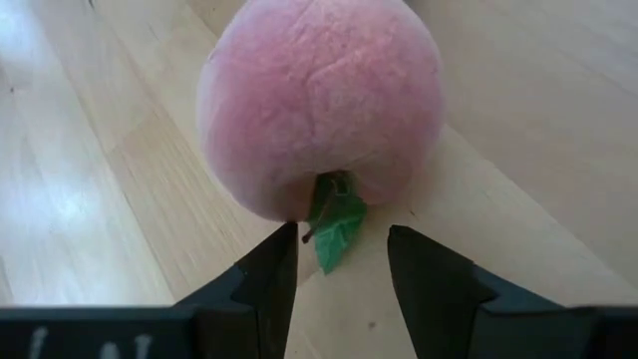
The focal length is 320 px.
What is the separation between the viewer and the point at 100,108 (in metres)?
0.20

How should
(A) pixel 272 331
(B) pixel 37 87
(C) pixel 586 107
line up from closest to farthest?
1. (A) pixel 272 331
2. (C) pixel 586 107
3. (B) pixel 37 87

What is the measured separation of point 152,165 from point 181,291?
7.0 cm

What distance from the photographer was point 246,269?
70 mm

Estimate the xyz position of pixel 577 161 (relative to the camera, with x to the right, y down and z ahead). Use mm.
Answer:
(87, -6, 108)

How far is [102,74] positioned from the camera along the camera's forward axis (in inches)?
8.09

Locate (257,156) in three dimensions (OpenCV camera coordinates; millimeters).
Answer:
(-15, -6, 81)

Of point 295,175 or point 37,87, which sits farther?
point 37,87

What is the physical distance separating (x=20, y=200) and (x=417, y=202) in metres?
0.24

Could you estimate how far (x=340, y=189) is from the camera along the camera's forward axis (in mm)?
98

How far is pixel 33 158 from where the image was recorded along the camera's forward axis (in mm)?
211

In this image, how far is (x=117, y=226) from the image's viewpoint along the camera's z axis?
0.565 feet

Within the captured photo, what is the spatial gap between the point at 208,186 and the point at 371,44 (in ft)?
0.36

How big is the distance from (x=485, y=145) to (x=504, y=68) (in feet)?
0.10

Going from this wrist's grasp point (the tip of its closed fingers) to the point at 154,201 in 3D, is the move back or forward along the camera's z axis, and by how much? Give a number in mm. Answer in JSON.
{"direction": "forward", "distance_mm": 58}

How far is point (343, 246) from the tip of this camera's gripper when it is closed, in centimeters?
1.5

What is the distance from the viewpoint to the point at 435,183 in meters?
0.12

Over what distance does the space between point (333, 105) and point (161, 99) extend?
14.3 centimetres

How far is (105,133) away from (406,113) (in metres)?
0.19

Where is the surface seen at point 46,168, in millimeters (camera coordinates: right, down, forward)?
(-173, -8, 204)

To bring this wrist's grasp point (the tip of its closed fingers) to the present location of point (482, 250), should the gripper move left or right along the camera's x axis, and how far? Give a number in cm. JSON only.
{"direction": "right", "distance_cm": 4.6}

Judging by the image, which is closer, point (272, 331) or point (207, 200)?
point (272, 331)

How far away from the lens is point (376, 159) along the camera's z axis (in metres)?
0.09

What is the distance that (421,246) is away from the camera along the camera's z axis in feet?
0.28

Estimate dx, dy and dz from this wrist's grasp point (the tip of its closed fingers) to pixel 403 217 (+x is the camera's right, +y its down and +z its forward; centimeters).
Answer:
(2.1, -0.4, 1.4)

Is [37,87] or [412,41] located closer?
[412,41]

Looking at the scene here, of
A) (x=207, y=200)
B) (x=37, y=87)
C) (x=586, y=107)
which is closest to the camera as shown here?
(x=586, y=107)
